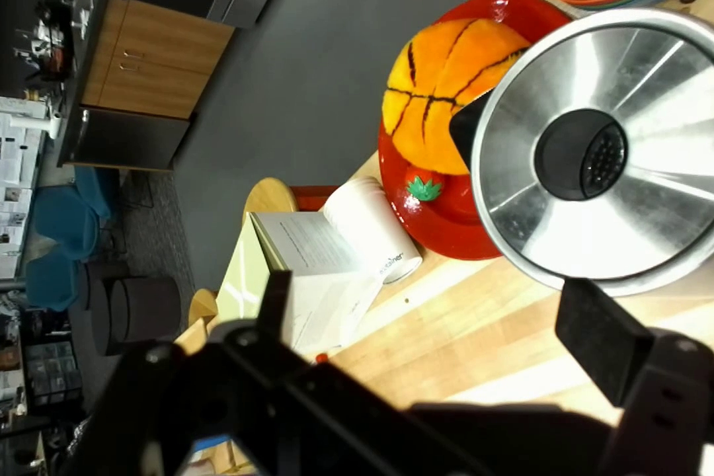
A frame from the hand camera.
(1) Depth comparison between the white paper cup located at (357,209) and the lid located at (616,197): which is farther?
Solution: white paper cup
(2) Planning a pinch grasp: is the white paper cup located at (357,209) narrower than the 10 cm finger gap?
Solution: Yes
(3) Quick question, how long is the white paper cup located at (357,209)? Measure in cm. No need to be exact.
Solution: 13
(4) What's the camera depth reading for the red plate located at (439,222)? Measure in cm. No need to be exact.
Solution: 53
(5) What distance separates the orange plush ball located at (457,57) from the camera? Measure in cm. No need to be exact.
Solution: 41
